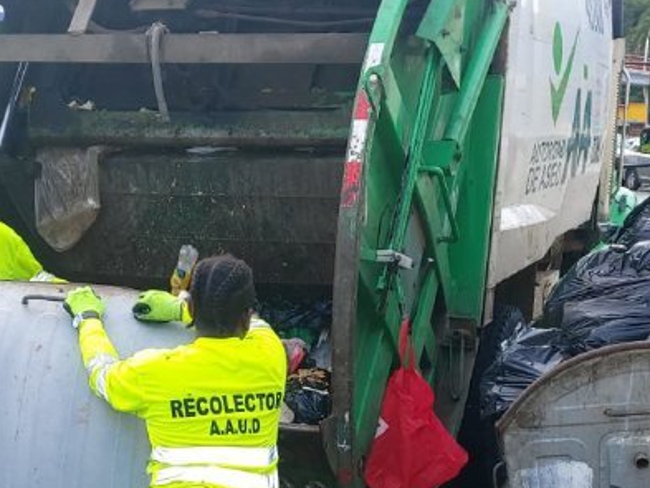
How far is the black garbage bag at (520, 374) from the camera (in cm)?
336.3
